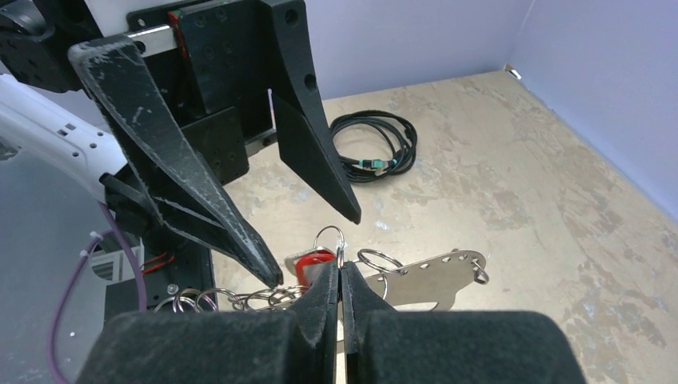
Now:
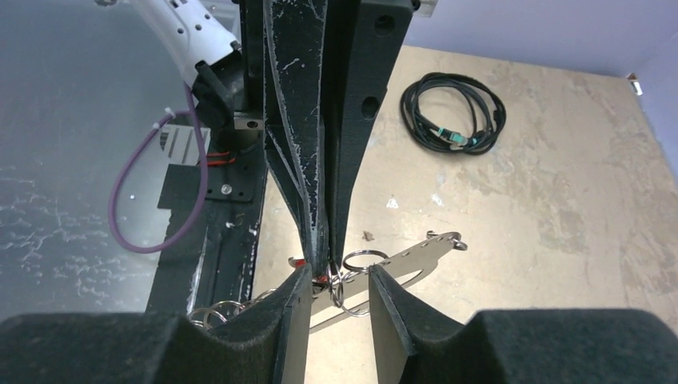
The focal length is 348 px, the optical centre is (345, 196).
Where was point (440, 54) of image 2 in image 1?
[341, 99]
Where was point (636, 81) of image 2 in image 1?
[512, 69]
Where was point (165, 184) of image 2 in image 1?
[106, 308]
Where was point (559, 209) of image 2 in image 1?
[493, 193]
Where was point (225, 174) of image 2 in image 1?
[167, 275]
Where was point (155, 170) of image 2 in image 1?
[93, 298]
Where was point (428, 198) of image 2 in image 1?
[373, 227]
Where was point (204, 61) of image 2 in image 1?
[107, 173]
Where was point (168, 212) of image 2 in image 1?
hidden
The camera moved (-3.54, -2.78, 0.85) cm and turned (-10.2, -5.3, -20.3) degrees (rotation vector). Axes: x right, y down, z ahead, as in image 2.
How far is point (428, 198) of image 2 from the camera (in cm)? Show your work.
In image 1: (373, 227)
Lens distortion: small
Without the rotation = (373, 227) rotated by (10.2, 5.3, 20.3) degrees = (403, 180)
Shift in x = 403 - 428 = -25 px
Pixels from centre = 403 - 345 = 58 px
Depth = (focal length · move right - pixels from centre · move ahead) / shift = (348 · (-3.54) - 58 · 0.85) / (-25) = (-1231.92 - 49.3) / (-25) = -1281.22 / (-25) = 51.2 cm
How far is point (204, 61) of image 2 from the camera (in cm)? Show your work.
In image 1: (107, 173)
Lens distortion: small
Without the rotation = (107, 173) rotated by (10.2, 5.3, 20.3) degrees = (174, 37)
Shift in x = 174 - 204 = -30 px
Pixels from centre = 174 - 345 = -171 px
Depth = (focal length · move right - pixels from centre · move ahead) / shift = (348 · (-3.54) - (-171) · 0.85) / (-30) = (-1231.92 - (-145.35)) / (-30) = -1086.57 / (-30) = 36.2 cm
